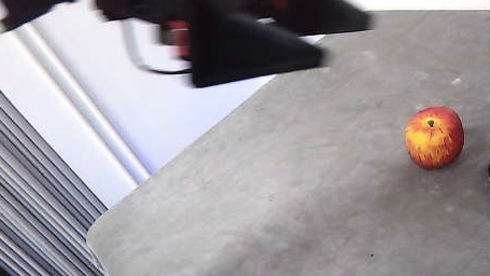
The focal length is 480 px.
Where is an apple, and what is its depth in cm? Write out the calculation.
Position in the image: (434, 133)
Edges: (430, 108), (438, 167)
Size in the image = √((438 − 430)² + (167 − 108)²) = 60 px
Real size ≈ 7.3 cm
Depth = focal length × real size ÷ size in the image = 480 × 7.3 ÷ 60 = 58.4 cm
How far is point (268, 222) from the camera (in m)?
0.693
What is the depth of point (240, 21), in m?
0.292
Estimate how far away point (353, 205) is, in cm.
63.8
